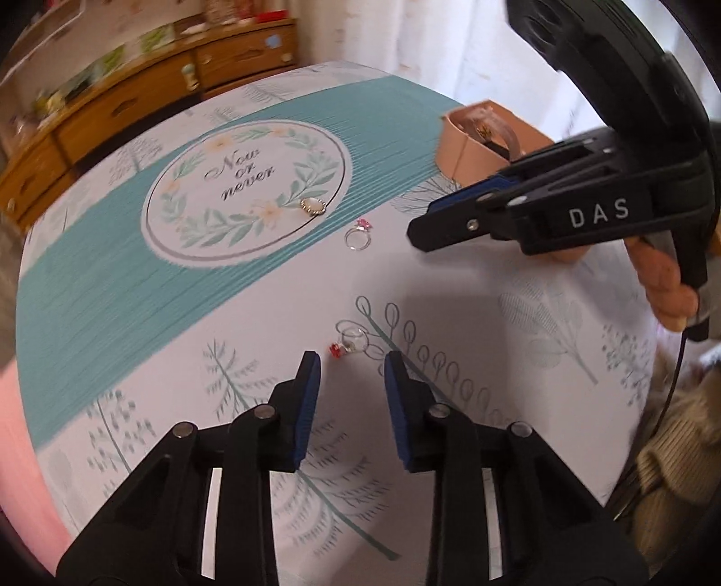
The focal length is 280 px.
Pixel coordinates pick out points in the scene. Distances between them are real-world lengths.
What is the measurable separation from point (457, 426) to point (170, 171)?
1.050 feet

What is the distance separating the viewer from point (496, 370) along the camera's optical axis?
14.7 centimetres

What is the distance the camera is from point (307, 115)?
0.282m

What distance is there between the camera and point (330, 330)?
0.156 meters

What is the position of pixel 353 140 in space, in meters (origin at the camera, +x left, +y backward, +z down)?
(0.000, -0.254, -0.145)

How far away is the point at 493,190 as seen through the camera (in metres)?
0.103

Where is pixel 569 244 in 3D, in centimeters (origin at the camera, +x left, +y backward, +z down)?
(-6.8, -6.7, -1.2)

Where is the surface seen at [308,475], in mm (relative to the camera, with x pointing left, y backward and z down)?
(23, -116, 98)

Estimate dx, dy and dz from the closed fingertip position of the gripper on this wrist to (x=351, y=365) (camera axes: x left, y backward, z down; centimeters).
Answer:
(0.1, -1.6, 1.0)

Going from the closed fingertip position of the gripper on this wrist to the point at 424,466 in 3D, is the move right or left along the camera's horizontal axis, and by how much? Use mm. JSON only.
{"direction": "right", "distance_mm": 19}

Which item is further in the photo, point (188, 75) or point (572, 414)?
point (188, 75)

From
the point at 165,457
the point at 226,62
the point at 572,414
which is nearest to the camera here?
the point at 165,457

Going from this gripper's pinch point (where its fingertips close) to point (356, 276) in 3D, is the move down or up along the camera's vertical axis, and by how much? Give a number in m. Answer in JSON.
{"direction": "up", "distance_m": 0.039}

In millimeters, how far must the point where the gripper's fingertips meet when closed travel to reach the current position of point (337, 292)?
49

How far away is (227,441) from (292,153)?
246 mm

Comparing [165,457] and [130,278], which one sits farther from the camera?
[130,278]

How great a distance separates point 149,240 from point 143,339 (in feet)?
0.292

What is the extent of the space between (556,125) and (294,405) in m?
0.550

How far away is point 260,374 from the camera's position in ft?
0.463

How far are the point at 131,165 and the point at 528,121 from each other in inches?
24.65

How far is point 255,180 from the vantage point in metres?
0.218

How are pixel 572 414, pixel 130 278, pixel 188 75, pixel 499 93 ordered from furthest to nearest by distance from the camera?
pixel 188 75 > pixel 499 93 > pixel 130 278 > pixel 572 414

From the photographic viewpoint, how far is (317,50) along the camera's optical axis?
0.624 m

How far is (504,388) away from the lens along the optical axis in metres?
0.141

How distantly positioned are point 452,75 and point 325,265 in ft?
1.657

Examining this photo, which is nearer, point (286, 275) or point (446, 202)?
point (446, 202)

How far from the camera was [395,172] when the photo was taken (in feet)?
0.752
